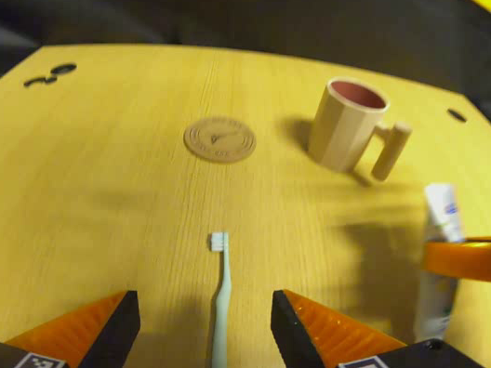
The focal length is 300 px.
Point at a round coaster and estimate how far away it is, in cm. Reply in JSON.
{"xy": [218, 139], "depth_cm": 37.7}
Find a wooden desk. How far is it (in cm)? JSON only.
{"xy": [64, 194], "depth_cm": 29.2}
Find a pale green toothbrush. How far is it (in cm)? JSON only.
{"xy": [218, 320], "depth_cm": 21.0}
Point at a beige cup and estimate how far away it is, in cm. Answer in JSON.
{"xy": [346, 123], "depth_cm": 30.0}
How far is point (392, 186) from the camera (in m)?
0.333
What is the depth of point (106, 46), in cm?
58.5
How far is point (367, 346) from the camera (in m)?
0.081
